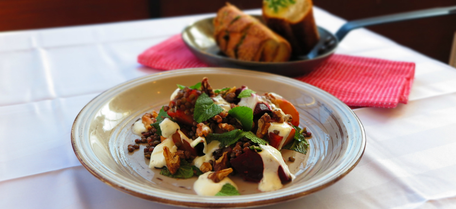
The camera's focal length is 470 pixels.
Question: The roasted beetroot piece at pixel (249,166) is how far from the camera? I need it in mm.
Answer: ~381 mm

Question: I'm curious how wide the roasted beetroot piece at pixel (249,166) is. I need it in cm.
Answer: ~2.6 cm

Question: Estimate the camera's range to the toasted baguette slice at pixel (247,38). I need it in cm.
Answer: ~62.0 cm

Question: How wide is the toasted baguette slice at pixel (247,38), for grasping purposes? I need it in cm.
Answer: ~5.7 cm

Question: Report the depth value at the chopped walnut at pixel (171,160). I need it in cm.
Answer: ~39.0 cm

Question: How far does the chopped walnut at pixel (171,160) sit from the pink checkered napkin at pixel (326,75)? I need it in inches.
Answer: ~11.9 in

